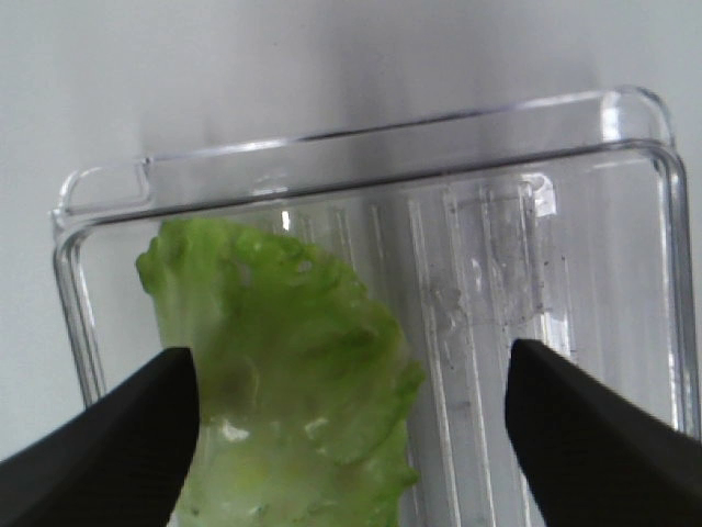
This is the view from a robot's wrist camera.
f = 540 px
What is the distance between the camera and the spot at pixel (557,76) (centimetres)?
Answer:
16.2
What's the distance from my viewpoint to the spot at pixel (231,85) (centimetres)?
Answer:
15.9
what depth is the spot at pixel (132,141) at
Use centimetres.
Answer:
16.0
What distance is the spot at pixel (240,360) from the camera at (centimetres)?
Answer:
12.3
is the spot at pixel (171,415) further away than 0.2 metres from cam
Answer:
no
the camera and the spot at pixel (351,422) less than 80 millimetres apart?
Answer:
no
